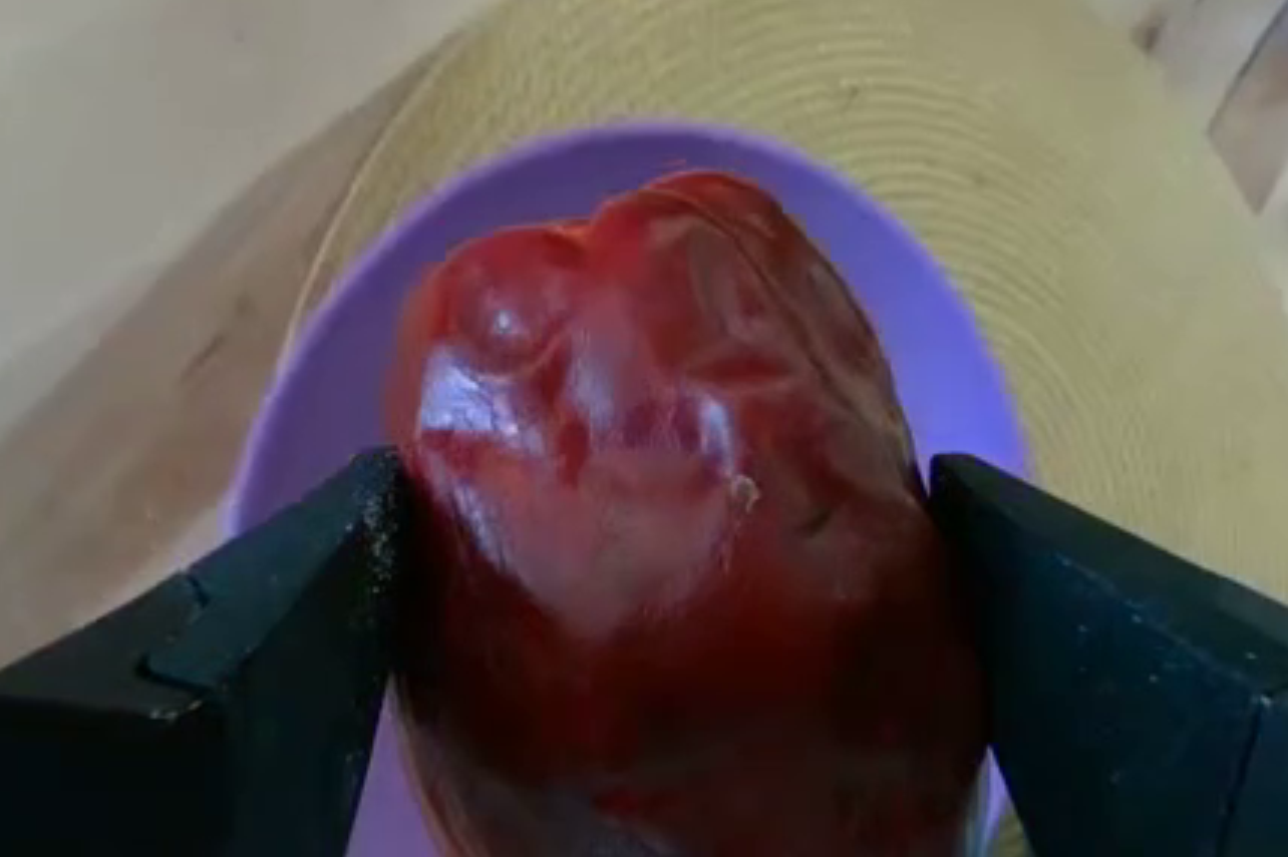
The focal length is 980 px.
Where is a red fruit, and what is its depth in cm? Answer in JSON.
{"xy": [693, 696], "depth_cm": 8.5}
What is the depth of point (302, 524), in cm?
8.5
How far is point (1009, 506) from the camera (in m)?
0.091
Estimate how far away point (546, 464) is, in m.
0.092
